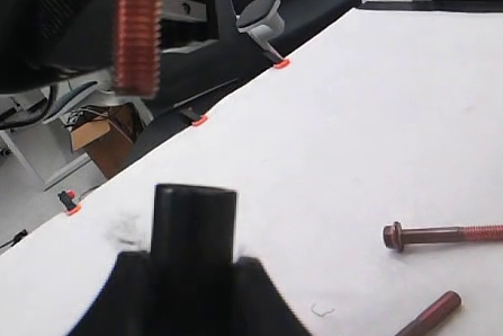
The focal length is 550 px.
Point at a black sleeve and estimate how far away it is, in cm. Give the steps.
Position in the image: (195, 266)
Edges: (151, 270), (231, 275)
Span in the image = sqrt((231 - 151)**2 + (275 - 270)**2) = 80 px
True span ~ 1.6 cm
Depth = focal length * true span / span in the image = 550 * 1.6 / 80 = 11.0 cm
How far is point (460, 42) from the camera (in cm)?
55.3
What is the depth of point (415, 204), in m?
0.40
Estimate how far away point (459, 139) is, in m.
0.43
